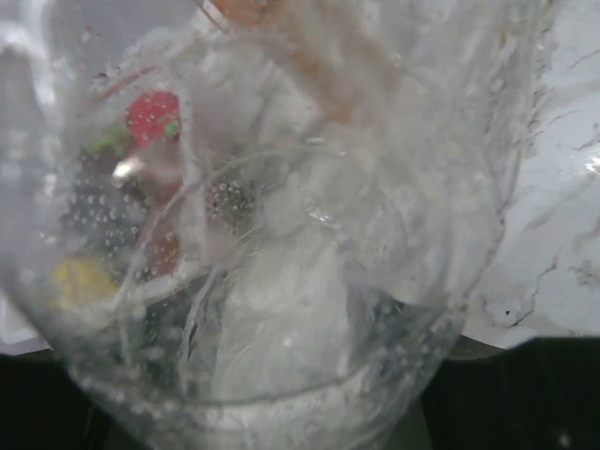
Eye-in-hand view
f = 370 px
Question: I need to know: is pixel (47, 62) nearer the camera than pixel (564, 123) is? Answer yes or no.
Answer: No

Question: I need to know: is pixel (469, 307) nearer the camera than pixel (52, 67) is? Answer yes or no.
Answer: Yes

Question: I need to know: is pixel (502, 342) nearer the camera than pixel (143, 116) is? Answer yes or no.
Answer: Yes

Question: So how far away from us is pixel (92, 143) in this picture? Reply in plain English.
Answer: The depth of pixel (92, 143) is 41.3cm.

